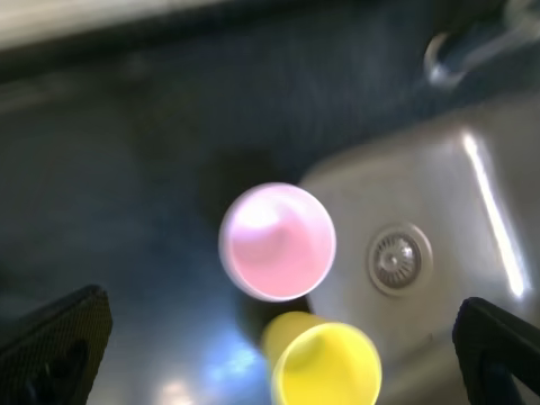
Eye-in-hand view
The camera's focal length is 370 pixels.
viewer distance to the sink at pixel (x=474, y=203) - 38.6 cm.
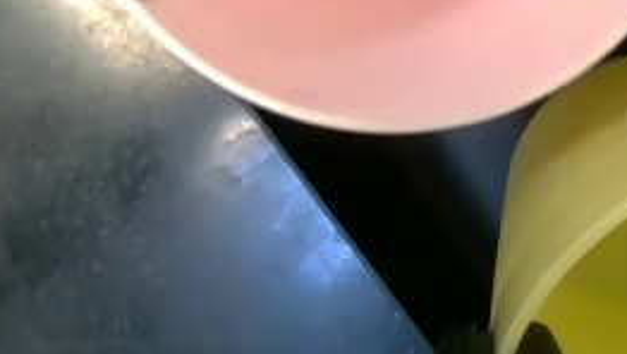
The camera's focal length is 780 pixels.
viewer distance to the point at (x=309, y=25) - 10.0 cm.
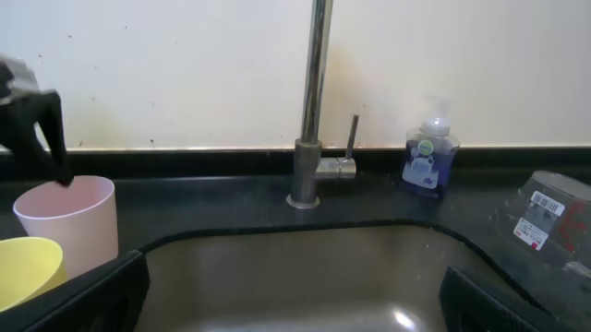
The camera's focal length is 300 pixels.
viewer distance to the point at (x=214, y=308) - 39.7 cm.
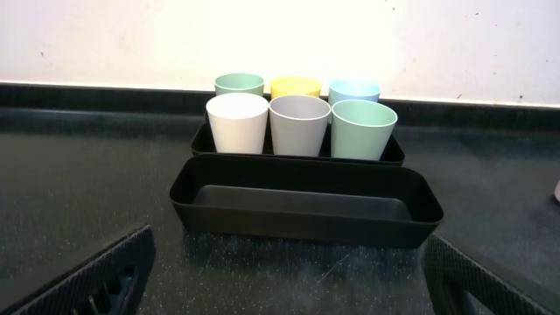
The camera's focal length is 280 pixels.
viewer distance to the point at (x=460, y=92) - 46.7 cm.
